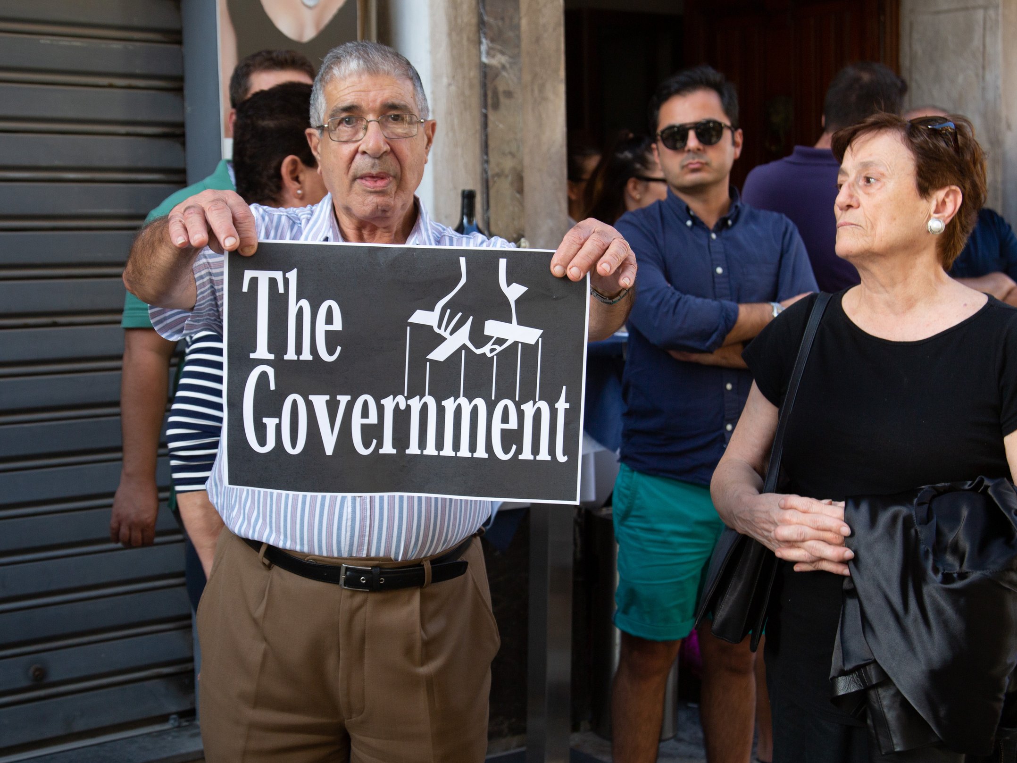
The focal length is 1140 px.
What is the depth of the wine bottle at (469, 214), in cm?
391.2
